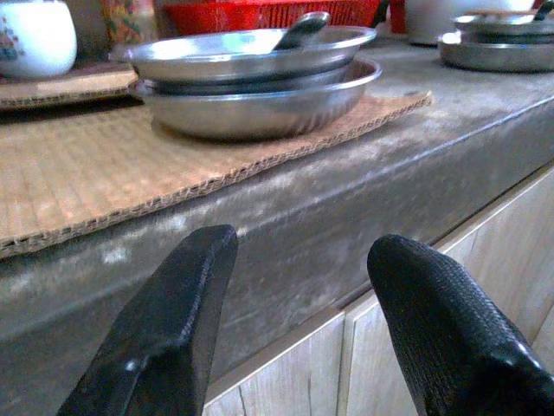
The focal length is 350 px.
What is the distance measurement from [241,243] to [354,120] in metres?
0.114

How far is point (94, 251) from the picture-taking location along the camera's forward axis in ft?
0.406

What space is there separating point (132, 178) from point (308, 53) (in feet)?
0.333

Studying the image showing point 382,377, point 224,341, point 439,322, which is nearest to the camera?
point 439,322

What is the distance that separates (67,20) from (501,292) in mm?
626

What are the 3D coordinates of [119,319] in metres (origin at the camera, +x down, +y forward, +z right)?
(0.020, 0.064, -0.029)

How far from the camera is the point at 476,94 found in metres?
0.307

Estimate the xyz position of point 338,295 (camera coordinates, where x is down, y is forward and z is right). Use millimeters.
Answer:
(49, 198, 33)

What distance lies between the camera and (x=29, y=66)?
0.406m

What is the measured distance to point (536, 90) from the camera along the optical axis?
314 millimetres

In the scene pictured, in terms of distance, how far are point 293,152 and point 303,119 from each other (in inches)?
0.92

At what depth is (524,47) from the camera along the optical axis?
35.3 centimetres

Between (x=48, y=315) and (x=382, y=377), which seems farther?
(x=382, y=377)

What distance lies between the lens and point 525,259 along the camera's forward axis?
457 mm

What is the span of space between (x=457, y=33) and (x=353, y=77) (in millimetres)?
279

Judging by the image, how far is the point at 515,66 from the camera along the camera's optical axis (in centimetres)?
37.1

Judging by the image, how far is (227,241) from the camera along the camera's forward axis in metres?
0.097

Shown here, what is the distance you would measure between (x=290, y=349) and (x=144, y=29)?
47.6 cm

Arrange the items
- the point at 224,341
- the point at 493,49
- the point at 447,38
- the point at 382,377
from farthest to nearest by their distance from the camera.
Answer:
1. the point at 447,38
2. the point at 493,49
3. the point at 382,377
4. the point at 224,341

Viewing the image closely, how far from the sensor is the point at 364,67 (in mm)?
228

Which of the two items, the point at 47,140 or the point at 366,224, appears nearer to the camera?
the point at 366,224

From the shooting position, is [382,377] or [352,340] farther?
[382,377]

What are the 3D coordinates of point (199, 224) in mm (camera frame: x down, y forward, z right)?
(6, 138, -31)
